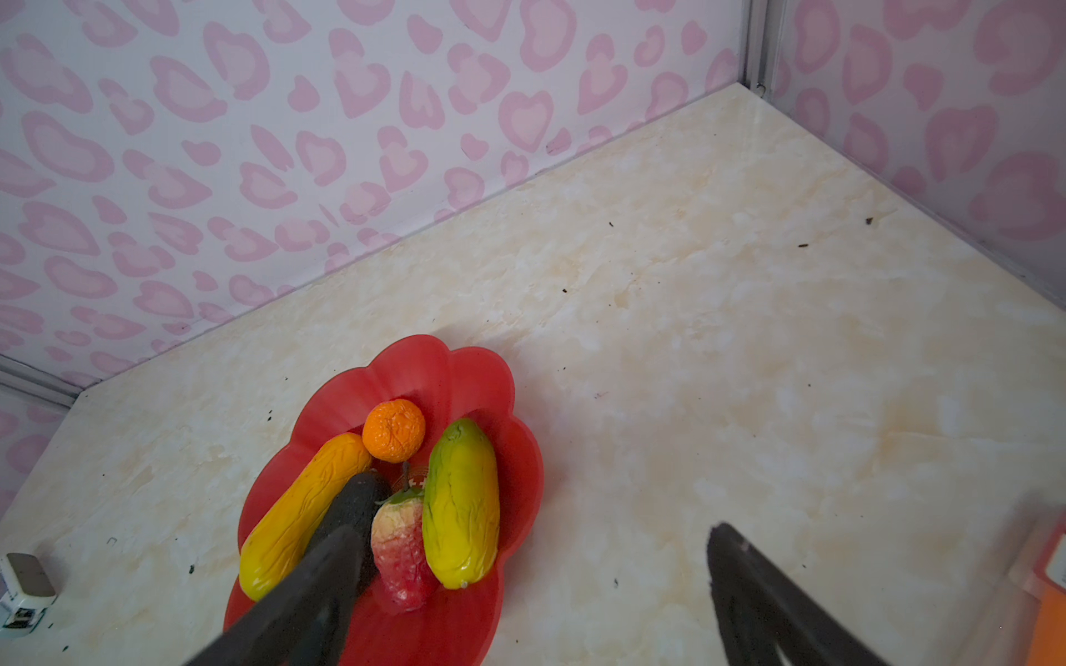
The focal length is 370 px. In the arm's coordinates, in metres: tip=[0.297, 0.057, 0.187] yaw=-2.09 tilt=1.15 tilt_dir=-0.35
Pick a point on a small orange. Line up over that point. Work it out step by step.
Small orange: at (394, 431)
Spot straight below the gripper: (630, 599)
Error right in the picture ≈ -0.169 m
Error up in the picture ≈ 0.113 m
Picture right, in the arm's axes = (cos(yaw), sin(yaw)) = (cos(-2.09), sin(-2.09)) = (-0.496, -0.868)
Picture up, in the arm's axes = (-sin(yaw), cos(yaw)) = (0.868, -0.496)
Move = error right · picture right + error up · picture up = -0.169 · (-0.496, -0.868) + 0.113 · (0.868, -0.496) = (0.182, 0.091) m
Goal = tip + move = (0.297, 0.057) + (0.182, 0.091) = (0.479, 0.148) m
Distance to move = √(0.182² + 0.091²) = 0.203 m
Lined up already (within 0.02 m)? 0.203 ≥ 0.02, so no
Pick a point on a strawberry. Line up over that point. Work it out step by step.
Strawberry: at (408, 579)
Spot straight below the gripper: (630, 599)
Error right in the picture ≈ -0.140 m
Error up in the picture ≈ 0.013 m
Picture right, in the arm's axes = (cos(yaw), sin(yaw)) = (cos(-2.09), sin(-2.09)) = (-0.496, -0.868)
Picture up, in the arm's axes = (-sin(yaw), cos(yaw)) = (0.868, -0.496)
Move = error right · picture right + error up · picture up = -0.140 · (-0.496, -0.868) + 0.013 · (0.868, -0.496) = (0.081, 0.115) m
Goal = tip + move = (0.297, 0.057) + (0.081, 0.115) = (0.378, 0.172) m
Distance to move = √(0.081² + 0.115²) = 0.141 m
Lined up already (within 0.02 m)? 0.141 ≥ 0.02, so no
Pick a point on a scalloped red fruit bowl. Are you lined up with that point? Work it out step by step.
Scalloped red fruit bowl: at (461, 382)
Spot straight below the gripper: (630, 599)
Error right in the picture ≈ -0.116 m
Error up in the picture ≈ 0.151 m
Picture right, in the arm's axes = (cos(yaw), sin(yaw)) = (cos(-2.09), sin(-2.09)) = (-0.496, -0.868)
Picture up, in the arm's axes = (-sin(yaw), cos(yaw)) = (0.868, -0.496)
Move = error right · picture right + error up · picture up = -0.116 · (-0.496, -0.868) + 0.151 · (0.868, -0.496) = (0.189, 0.026) m
Goal = tip + move = (0.297, 0.057) + (0.189, 0.026) = (0.486, 0.083) m
Distance to move = √(0.189² + 0.026²) = 0.191 m
Lined up (within 0.02 m)? 0.191 ≥ 0.02, so no
